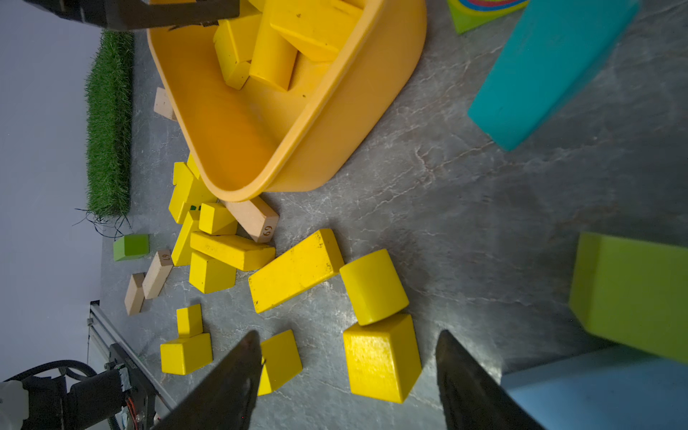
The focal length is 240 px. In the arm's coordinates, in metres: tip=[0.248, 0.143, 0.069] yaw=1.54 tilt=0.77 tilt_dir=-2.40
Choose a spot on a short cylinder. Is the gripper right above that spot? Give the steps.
Short cylinder: at (372, 287)
Going straight down, the gripper lands at: (382, 320)
Gap right in the picture ≈ -0.006 m
Gap up in the picture ≈ 0.015 m
Picture right, in the arm's axes = (cos(yaw), sin(yaw)) = (cos(1.54), sin(1.54)) = (0.031, 1.000)
Picture up, in the arm's axes = (-sin(yaw), cos(yaw)) = (-1.000, 0.031)
Move = gap right * picture right + gap up * picture up = -0.006 * (0.031, 1.000) + 0.015 * (-1.000, 0.031) = (-0.015, -0.006) m
Goal = tip + move = (0.248, 0.143) + (-0.015, -0.006) = (0.233, 0.137) m
Length of the move = sqrt((-0.015)^2 + (-0.006)^2) = 0.016 m
Lined up (within 0.02 m)? 0.016 < 0.02, so yes
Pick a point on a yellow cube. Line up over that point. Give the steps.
Yellow cube: at (382, 357)
Going straight down, the gripper lands at: (382, 320)
Gap right in the picture ≈ 0.000 m
Gap up in the picture ≈ -0.015 m
Picture right, in the arm's axes = (cos(yaw), sin(yaw)) = (cos(1.54), sin(1.54)) = (0.031, 1.000)
Picture up, in the arm's axes = (-sin(yaw), cos(yaw)) = (-1.000, 0.031)
Move = gap right * picture right + gap up * picture up = 0.000 * (0.031, 1.000) + (-0.015) * (-1.000, 0.031) = (0.015, 0.000) m
Goal = tip + move = (0.248, 0.143) + (0.015, 0.000) = (0.263, 0.143) m
Length of the move = sqrt(0.015^2 + 0.000^2) = 0.015 m
Already lined up (within 0.02 m)? 0.015 < 0.02, so yes
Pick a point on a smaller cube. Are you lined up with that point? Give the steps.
Smaller cube: at (278, 361)
Going straight down, the gripper lands at: (382, 320)
Gap right in the picture ≈ -0.088 m
Gap up in the picture ≈ -0.048 m
Picture right, in the arm's axes = (cos(yaw), sin(yaw)) = (cos(1.54), sin(1.54)) = (0.031, 1.000)
Picture up, in the arm's axes = (-sin(yaw), cos(yaw)) = (-1.000, 0.031)
Move = gap right * picture right + gap up * picture up = -0.088 * (0.031, 1.000) + (-0.048) * (-1.000, 0.031) = (0.045, -0.089) m
Goal = tip + move = (0.248, 0.143) + (0.045, -0.089) = (0.293, 0.054) m
Length of the move = sqrt(0.045^2 + (-0.089)^2) = 0.100 m
Lined up (within 0.02 m)? 0.100 >= 0.02, so no
